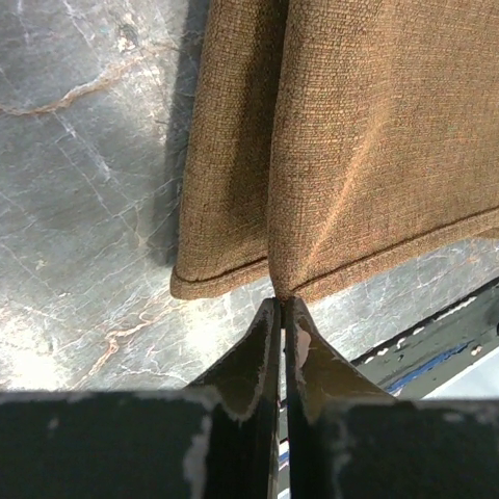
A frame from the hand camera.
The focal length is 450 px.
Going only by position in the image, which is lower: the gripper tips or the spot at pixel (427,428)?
The spot at pixel (427,428)
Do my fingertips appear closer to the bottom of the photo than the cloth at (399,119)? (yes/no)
Yes
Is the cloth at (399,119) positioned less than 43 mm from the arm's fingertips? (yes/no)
No
